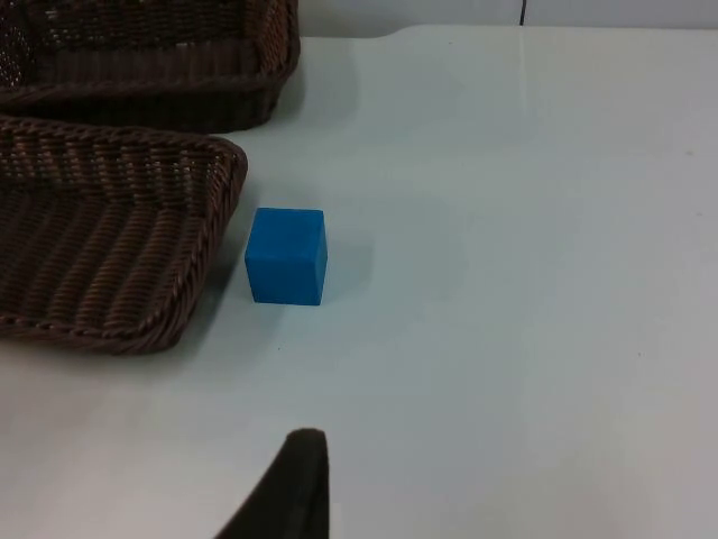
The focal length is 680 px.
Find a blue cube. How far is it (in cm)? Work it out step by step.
Position in the image: (287, 256)
Edge pixels: (284, 304), (287, 209)
Size in the image = √((287 − 284)² + (304 − 209)²) = 95 px
Real size ≈ 6.8 cm
Distance = focal length × real size / size in the image = 680 × 6.8 / 95 = 48.7 cm
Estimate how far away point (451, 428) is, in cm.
42.8
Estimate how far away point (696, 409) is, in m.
0.429
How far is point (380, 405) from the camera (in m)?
0.440
